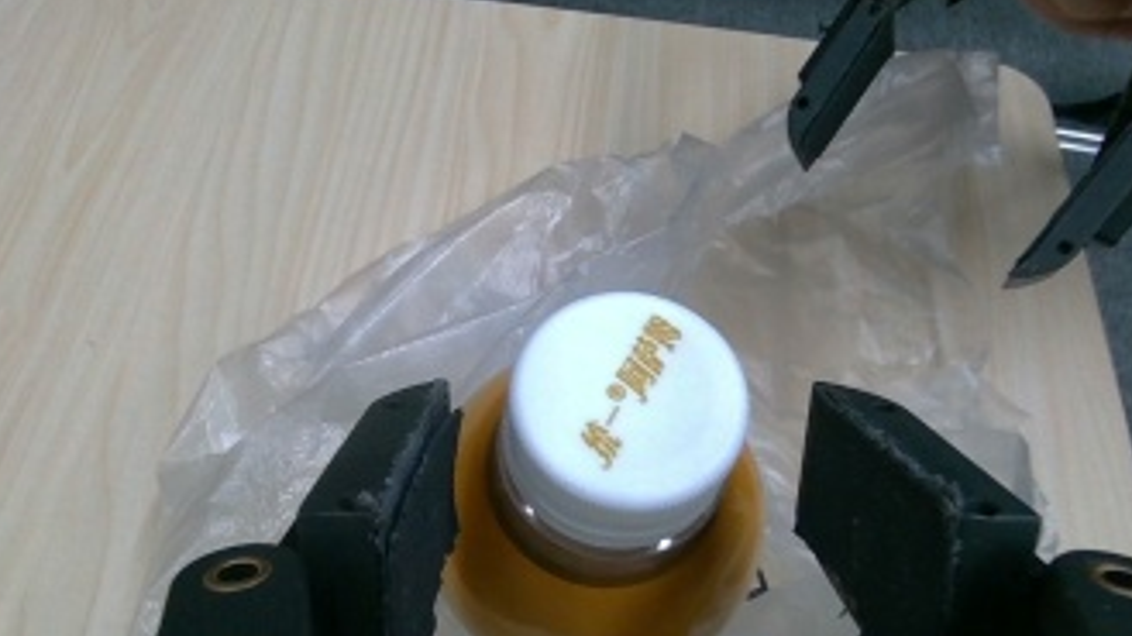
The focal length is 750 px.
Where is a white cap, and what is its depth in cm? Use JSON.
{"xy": [621, 434], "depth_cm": 7.2}
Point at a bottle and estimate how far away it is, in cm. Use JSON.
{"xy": [603, 565], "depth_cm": 8.4}
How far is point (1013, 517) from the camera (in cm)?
6.7
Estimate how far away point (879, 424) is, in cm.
8.5
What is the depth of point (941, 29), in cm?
128.6
